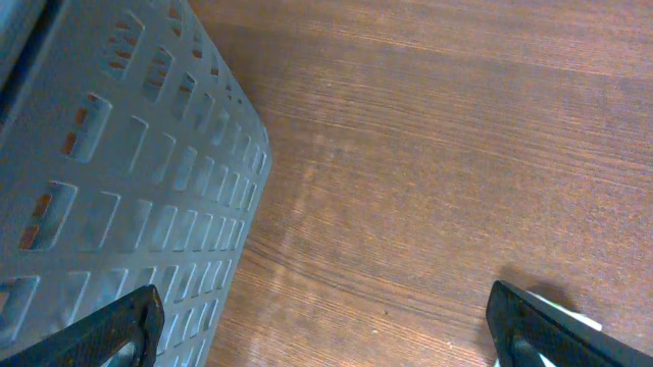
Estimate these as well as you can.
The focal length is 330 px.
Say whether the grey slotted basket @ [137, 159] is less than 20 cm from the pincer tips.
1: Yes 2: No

1

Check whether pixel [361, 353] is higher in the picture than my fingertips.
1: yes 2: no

2

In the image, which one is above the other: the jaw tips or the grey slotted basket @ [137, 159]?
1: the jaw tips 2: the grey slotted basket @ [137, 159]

2

